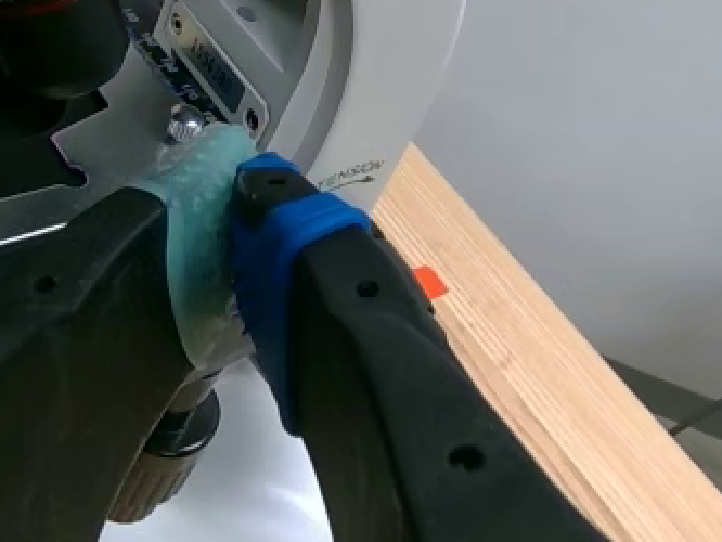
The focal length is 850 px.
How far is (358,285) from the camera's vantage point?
9.5cm

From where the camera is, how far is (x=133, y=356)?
10.6 centimetres

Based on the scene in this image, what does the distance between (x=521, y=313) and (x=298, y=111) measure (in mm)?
320

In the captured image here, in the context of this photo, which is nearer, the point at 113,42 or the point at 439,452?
the point at 439,452

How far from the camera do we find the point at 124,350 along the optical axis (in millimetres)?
103

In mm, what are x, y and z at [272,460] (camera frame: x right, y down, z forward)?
(-31, 64, 298)

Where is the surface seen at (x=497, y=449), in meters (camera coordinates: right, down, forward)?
(0.011, 0.014, 0.071)

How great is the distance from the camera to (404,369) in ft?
0.26

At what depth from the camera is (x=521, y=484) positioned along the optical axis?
0.07 metres

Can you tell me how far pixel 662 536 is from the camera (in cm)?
43.6

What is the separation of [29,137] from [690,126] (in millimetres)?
1181

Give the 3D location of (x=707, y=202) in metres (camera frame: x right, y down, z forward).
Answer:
(0.524, -0.105, 1.309)

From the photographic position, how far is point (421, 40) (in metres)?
0.20

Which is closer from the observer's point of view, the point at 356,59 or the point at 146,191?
the point at 146,191

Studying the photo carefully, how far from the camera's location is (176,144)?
0.612 feet

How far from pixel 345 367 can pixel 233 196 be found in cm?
4.7

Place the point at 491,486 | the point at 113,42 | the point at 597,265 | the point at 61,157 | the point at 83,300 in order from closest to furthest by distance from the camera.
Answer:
the point at 491,486, the point at 83,300, the point at 113,42, the point at 61,157, the point at 597,265

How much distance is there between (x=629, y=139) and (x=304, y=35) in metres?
1.11

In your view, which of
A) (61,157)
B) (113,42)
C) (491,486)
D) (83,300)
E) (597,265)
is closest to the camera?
(491,486)

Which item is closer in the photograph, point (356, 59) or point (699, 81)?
point (356, 59)

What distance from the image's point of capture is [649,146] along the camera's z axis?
123.2 centimetres

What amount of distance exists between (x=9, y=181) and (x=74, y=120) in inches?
0.96
